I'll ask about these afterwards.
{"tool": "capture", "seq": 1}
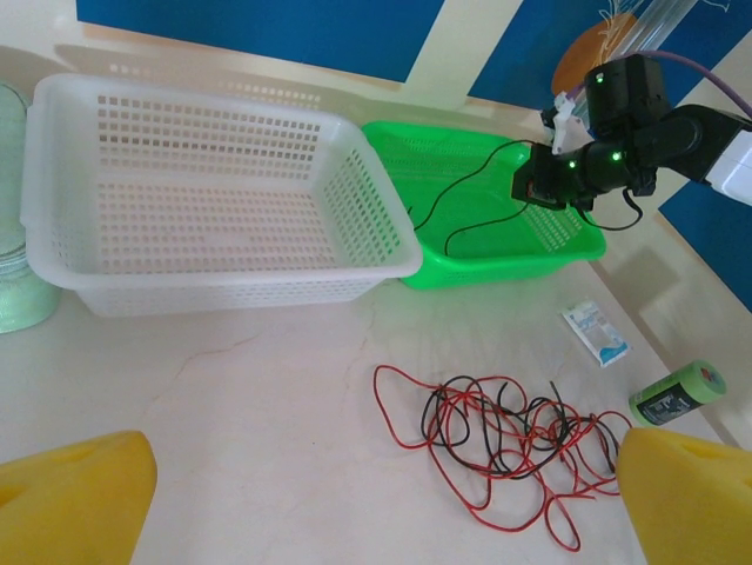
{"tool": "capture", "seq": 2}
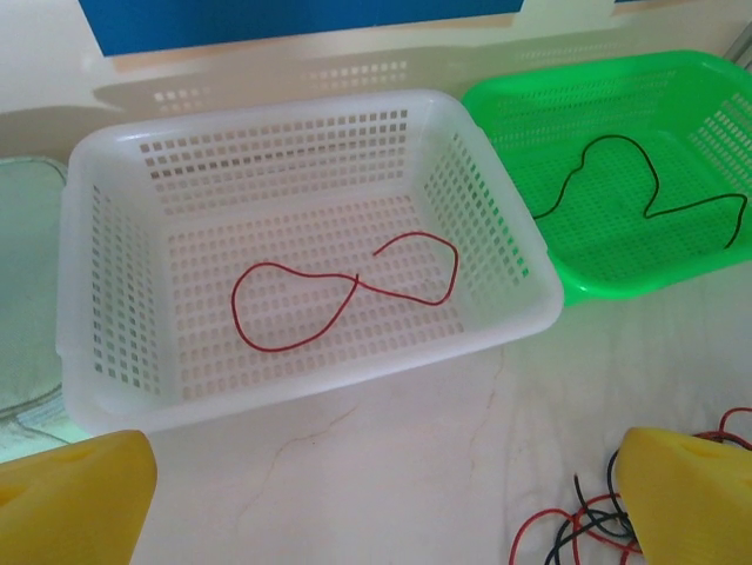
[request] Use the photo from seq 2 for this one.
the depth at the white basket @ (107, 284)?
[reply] The depth is 344mm.
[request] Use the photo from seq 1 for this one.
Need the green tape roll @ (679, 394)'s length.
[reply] Probably 117mm.
